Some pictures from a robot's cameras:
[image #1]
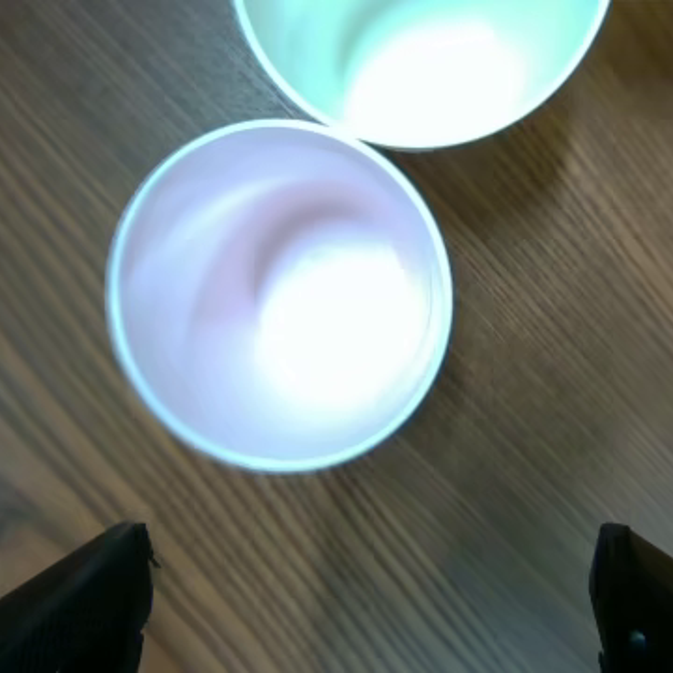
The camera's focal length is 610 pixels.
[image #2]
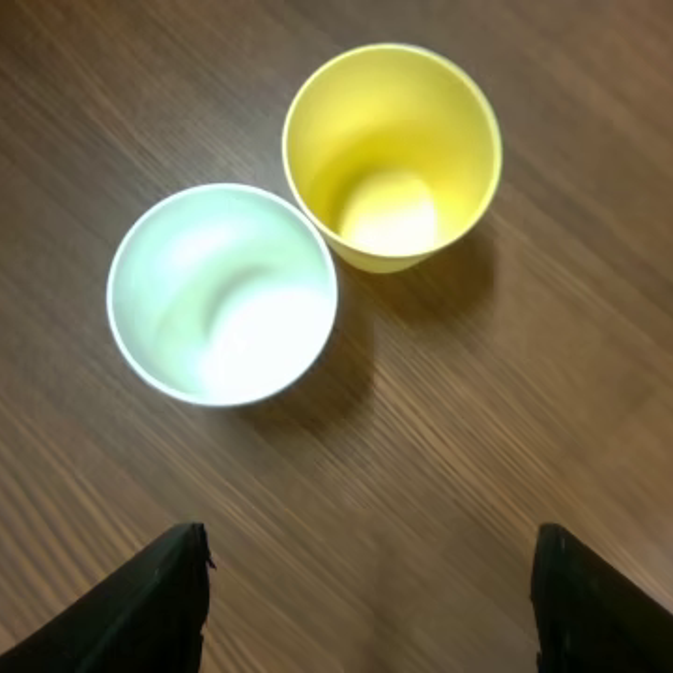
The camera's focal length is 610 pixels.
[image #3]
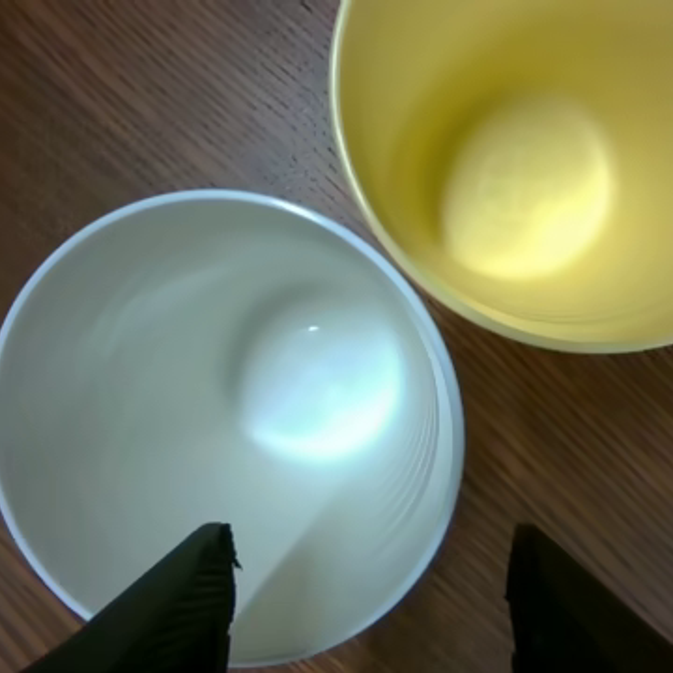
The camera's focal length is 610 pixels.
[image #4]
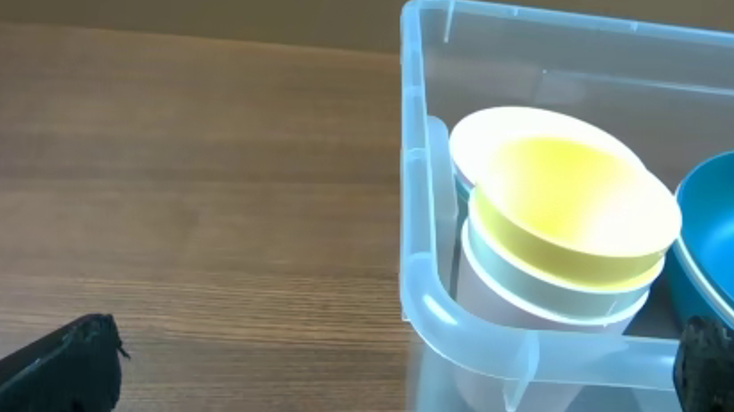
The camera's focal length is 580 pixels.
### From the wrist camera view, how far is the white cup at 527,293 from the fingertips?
About 119 millimeters.

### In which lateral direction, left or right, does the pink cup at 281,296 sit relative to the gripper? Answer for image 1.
Hmm, left.

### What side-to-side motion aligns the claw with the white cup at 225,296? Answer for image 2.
71 millimeters left, roughly.

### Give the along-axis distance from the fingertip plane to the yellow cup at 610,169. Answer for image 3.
About 96 millimeters, forward only.

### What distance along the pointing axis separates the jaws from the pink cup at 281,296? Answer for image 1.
It's 131 millimeters.

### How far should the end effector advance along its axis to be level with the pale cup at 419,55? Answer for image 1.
Around 152 millimeters to go.

